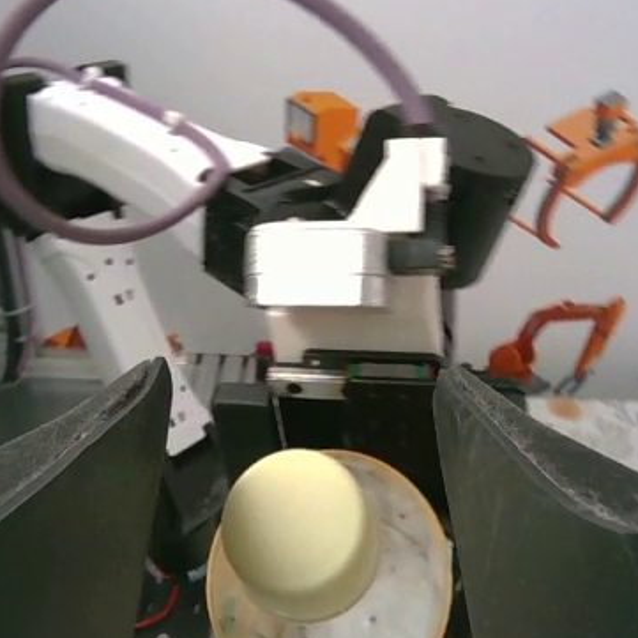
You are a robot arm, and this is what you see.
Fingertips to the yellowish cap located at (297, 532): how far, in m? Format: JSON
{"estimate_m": 0.032}
